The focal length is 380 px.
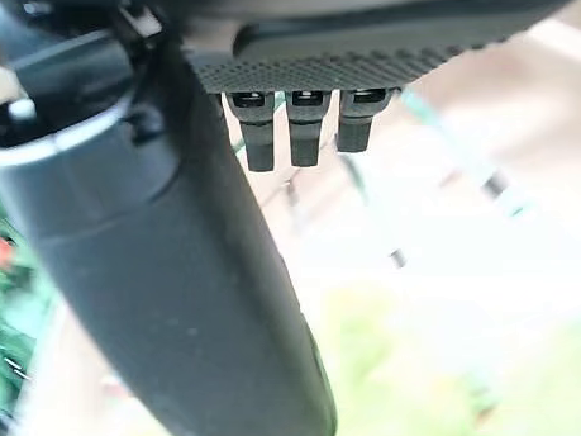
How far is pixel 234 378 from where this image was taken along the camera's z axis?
75 millimetres

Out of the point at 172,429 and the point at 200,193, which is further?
the point at 172,429

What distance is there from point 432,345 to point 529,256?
7.2 centimetres

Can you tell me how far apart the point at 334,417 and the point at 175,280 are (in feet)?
0.22

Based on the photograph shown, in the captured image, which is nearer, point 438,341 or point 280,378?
point 280,378

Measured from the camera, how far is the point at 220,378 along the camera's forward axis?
2.90 inches

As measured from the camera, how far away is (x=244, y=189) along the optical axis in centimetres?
6.7

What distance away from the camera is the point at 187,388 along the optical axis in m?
0.07

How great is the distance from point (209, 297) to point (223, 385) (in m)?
0.02

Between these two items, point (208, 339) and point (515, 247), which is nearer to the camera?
point (208, 339)

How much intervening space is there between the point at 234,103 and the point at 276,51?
0.06m

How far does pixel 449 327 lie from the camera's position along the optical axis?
0.23 metres

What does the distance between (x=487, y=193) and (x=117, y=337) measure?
233 millimetres

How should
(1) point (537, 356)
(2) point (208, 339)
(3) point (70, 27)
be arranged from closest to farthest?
(3) point (70, 27) < (2) point (208, 339) < (1) point (537, 356)

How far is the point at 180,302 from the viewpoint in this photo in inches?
2.44

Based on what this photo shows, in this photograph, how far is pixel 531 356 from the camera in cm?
19.4

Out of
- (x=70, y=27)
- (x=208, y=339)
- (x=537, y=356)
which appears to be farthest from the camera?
(x=537, y=356)

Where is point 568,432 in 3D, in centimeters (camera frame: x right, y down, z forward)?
(11.4, 8.8, 17.1)

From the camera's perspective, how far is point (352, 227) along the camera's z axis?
0.32 metres

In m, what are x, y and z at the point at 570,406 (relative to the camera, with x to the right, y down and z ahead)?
(0.116, 0.078, 0.174)

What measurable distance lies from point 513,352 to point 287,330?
0.17m

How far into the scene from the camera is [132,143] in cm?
4.8

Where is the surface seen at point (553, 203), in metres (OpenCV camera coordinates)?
(0.135, -0.008, 0.209)
